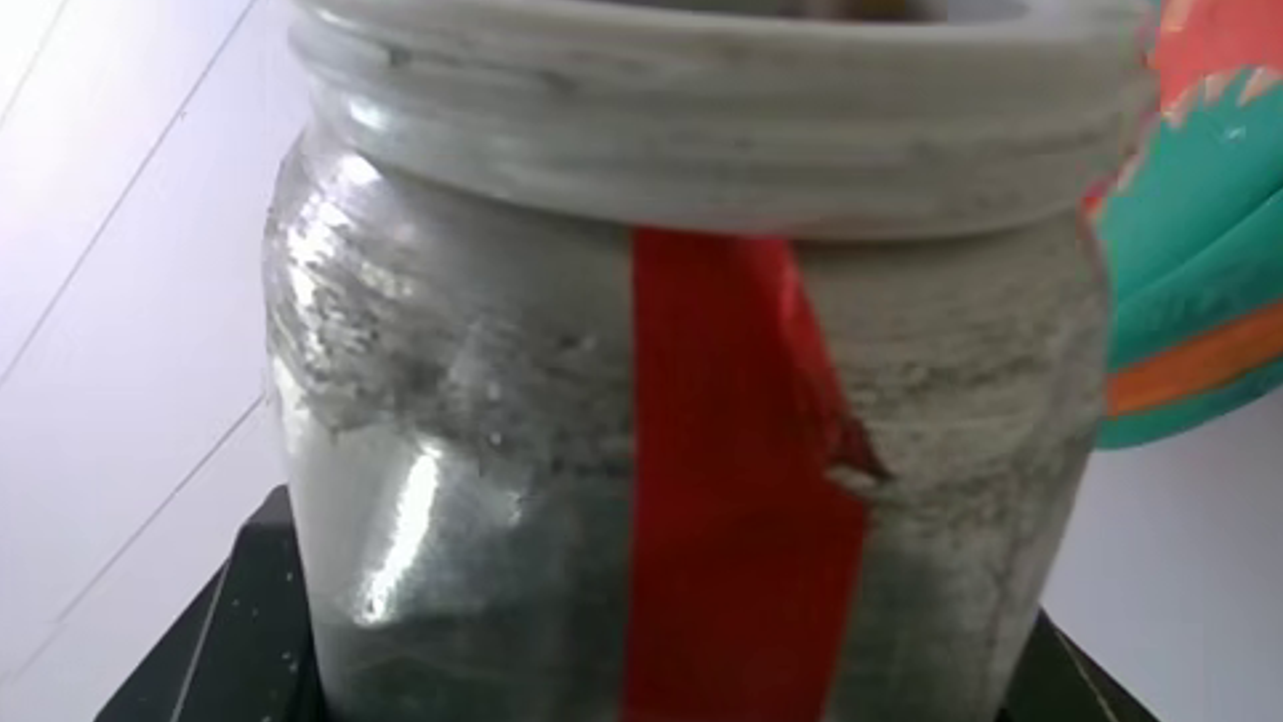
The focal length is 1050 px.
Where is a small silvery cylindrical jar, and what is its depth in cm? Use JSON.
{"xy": [554, 75], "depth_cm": 5.0}
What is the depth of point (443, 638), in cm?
5.7
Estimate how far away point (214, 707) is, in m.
0.06
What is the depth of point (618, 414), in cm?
5.4
